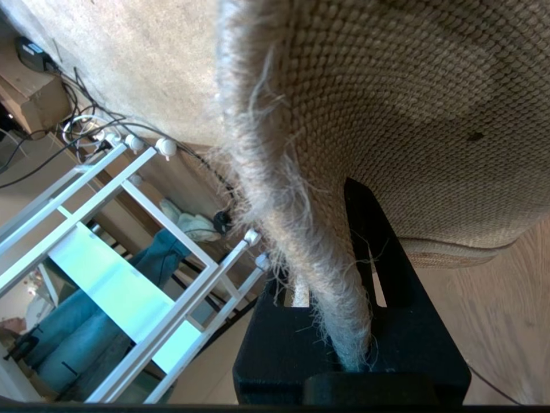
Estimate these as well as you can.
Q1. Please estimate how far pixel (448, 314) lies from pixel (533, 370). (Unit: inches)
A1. roughly 6.5 in

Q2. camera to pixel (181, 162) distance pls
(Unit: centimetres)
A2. roughly 102.2 cm

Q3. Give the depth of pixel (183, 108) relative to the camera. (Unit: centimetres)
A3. roughly 71.7 cm

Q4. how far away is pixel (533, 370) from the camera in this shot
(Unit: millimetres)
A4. roughly 613 mm

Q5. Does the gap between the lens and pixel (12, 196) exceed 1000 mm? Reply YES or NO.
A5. YES

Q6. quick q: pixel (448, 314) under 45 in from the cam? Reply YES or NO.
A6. YES

